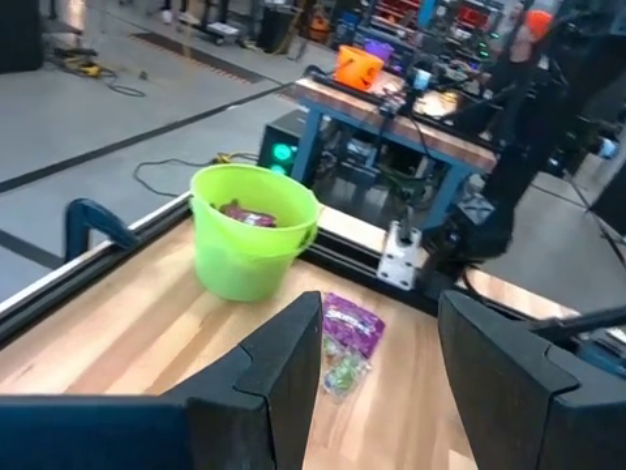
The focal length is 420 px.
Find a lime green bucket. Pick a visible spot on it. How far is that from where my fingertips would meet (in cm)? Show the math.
Where the fingertips would meet: at (386, 312), depth ≈ 11.0 cm
Lime green bucket: at (247, 253), depth ≈ 44.0 cm
Forward = object depth - fingertip depth = 44.0 - 11.0 = 33.0 cm
Right of the fingertips ≈ -11.4 cm
Down from the fingertips ≈ -0.3 cm
Straight-line distance = √(forward² + right² + down²) = √(33.0² + (-11.4)² + (-0.3)²) = 34.9 cm
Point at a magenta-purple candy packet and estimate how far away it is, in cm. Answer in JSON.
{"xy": [354, 327], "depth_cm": 51.8}
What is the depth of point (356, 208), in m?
2.656
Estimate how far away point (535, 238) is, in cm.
346.5
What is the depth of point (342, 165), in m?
2.675
